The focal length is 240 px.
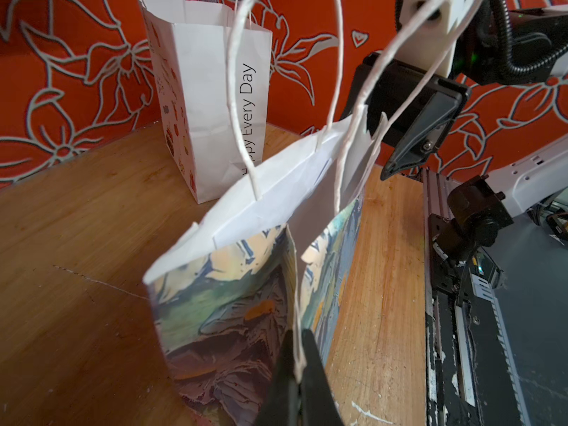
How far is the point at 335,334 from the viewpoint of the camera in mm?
334

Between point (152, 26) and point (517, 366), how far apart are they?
2.259ft

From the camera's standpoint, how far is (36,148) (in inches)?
18.40

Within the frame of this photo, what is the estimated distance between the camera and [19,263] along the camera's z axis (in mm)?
349

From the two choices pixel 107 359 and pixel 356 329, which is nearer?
pixel 107 359

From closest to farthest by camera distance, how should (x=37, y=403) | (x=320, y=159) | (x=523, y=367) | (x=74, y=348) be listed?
(x=320, y=159), (x=37, y=403), (x=74, y=348), (x=523, y=367)

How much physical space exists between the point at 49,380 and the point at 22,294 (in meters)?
0.119

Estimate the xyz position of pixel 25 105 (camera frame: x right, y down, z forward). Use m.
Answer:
(-0.441, -0.173, 0.433)

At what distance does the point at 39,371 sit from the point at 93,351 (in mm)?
46

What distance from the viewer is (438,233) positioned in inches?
19.40

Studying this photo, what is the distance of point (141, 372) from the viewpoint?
0.280 metres

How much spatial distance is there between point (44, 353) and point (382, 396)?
38.9 cm

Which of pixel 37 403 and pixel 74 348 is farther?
pixel 74 348

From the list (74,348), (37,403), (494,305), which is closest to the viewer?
(37,403)

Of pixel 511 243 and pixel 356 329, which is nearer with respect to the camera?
pixel 356 329

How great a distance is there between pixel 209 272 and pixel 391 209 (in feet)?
1.717

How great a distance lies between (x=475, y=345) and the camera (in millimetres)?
345

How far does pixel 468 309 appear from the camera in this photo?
0.387 metres

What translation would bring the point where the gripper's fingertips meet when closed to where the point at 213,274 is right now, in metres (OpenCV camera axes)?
(-0.034, -0.025, 0.001)

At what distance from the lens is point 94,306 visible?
0.322m

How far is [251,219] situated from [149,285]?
0.156 ft

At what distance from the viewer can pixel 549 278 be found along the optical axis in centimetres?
45.7

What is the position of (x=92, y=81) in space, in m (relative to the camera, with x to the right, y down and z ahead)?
(-0.394, -0.254, 0.510)

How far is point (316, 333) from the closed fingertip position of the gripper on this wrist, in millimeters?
31

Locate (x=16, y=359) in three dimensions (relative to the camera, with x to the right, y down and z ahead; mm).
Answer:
(-284, 146, 278)

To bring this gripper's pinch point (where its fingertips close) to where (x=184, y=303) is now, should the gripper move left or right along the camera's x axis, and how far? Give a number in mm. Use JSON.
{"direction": "left", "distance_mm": 46}

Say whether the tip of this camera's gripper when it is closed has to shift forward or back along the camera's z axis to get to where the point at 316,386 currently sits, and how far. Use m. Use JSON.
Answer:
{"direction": "back", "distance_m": 0.028}
